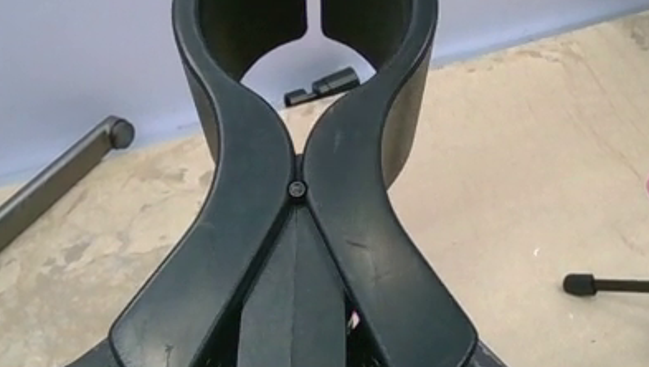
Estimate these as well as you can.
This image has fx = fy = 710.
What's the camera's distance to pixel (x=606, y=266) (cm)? ~50.8 cm
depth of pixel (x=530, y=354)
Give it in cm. ~45.6 cm
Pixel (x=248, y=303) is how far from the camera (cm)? ~10.1 cm
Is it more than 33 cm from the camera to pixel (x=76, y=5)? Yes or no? yes
